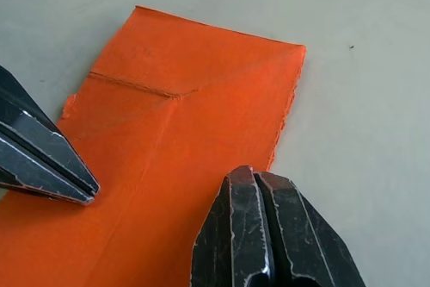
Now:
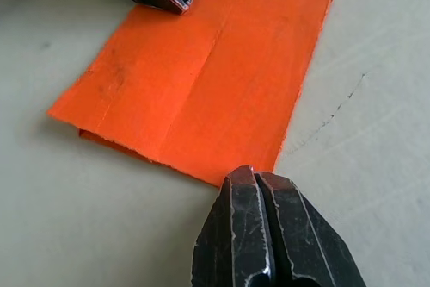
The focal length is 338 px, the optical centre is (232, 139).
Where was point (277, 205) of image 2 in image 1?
on the gripper
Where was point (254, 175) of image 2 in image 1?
on the gripper
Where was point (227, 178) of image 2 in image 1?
on the gripper
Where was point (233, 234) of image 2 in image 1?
on the gripper
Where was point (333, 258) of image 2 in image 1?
on the gripper
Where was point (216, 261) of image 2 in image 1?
on the gripper
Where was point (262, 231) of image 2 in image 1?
on the gripper
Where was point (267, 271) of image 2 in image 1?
on the gripper
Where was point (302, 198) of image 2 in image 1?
on the gripper
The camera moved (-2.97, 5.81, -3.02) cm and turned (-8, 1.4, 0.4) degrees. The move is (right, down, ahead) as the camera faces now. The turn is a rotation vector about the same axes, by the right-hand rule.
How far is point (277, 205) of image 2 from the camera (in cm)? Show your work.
Same point in image 1: it moves with the camera, so can't triangulate
Depth by eye ≈ 7.2 cm
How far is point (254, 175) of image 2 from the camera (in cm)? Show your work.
Same point in image 1: it moves with the camera, so can't triangulate
Depth by eye ≈ 8.7 cm
